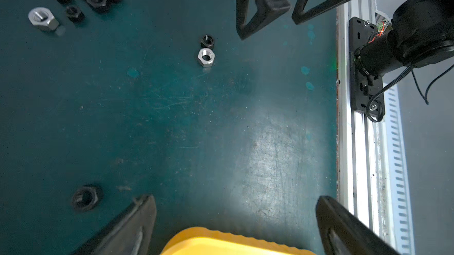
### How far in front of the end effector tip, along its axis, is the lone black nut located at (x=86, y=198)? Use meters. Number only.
0.066

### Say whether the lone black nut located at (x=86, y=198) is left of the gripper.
yes

